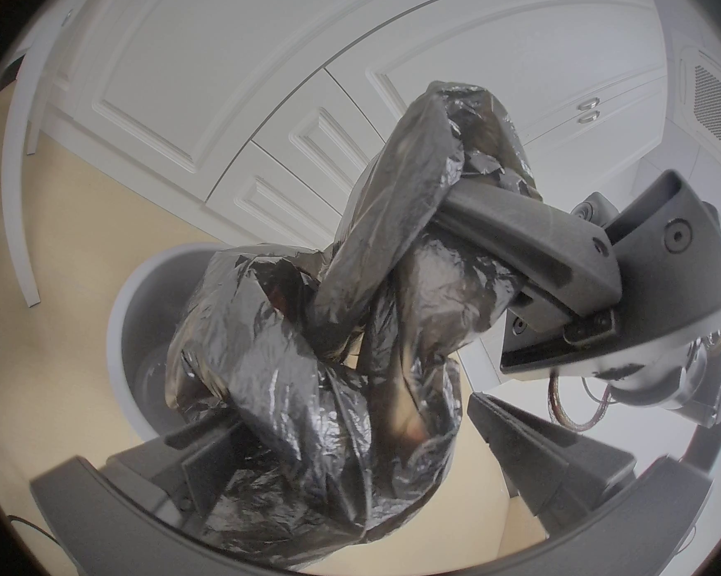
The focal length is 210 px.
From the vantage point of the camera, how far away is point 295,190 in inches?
17.14

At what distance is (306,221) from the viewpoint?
0.506 m

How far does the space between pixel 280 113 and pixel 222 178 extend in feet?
0.578

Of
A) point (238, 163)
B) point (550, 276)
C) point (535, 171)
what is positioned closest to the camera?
point (550, 276)

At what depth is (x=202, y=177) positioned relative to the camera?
35.4 centimetres

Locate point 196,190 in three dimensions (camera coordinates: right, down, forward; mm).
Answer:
(-355, -211, 371)

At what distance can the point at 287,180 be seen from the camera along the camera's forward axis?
0.413 meters

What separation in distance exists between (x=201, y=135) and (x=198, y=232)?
236mm

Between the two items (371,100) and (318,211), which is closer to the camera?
(371,100)

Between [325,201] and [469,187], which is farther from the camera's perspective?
[325,201]

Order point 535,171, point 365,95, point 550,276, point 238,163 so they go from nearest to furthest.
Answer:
point 550,276 → point 365,95 → point 238,163 → point 535,171

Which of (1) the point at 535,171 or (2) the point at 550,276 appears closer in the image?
(2) the point at 550,276

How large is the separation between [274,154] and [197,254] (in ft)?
0.954

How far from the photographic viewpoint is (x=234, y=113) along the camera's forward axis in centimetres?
28.1

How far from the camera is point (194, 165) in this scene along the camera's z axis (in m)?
0.331

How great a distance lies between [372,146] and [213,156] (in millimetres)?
319

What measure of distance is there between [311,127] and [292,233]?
25.9 centimetres

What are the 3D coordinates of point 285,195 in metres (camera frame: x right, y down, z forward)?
(-0.167, -0.204, 0.440)

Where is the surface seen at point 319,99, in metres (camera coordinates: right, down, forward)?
(-0.076, -0.333, 0.300)

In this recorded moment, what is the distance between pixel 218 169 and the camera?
354 millimetres

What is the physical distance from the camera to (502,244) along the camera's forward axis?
0.050m

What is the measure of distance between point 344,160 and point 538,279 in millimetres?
449

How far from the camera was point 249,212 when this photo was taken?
44.8 cm
